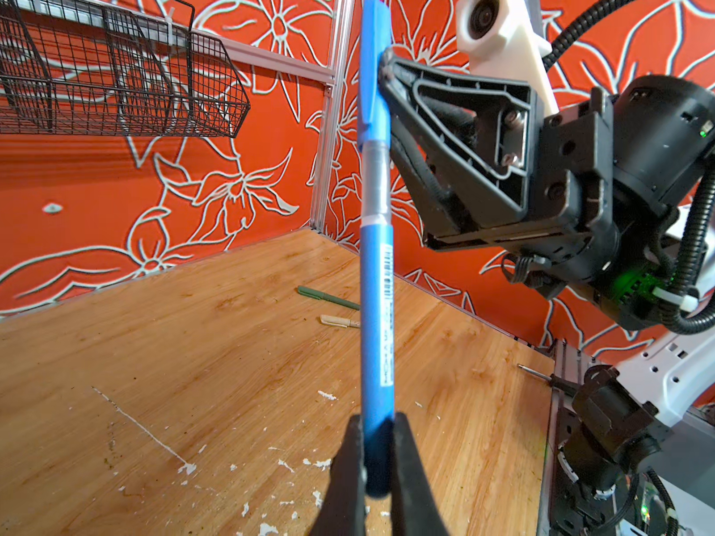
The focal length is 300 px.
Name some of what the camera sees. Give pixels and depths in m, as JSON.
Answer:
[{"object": "beige pen", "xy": [338, 320], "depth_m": 0.580}]

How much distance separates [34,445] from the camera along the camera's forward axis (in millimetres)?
349

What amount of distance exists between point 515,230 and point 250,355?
1.477 feet

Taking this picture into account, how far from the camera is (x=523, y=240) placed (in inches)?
5.80

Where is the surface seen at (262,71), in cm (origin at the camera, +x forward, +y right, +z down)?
(65.3, -20.1, -39.8)

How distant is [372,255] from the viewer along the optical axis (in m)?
0.084

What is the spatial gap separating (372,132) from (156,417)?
0.433 m

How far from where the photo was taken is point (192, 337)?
50.0cm

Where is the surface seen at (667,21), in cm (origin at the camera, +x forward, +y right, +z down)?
(42.9, 49.3, -36.6)

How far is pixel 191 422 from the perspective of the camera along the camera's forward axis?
0.391 metres

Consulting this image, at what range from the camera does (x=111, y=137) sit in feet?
1.660

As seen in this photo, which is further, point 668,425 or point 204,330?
point 204,330

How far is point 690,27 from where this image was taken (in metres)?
0.417

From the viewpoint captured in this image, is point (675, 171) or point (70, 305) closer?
point (675, 171)

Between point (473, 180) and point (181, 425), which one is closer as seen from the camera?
point (473, 180)

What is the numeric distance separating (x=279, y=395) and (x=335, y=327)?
0.549 feet

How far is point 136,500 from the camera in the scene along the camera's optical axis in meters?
0.321

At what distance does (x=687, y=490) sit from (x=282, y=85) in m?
1.001
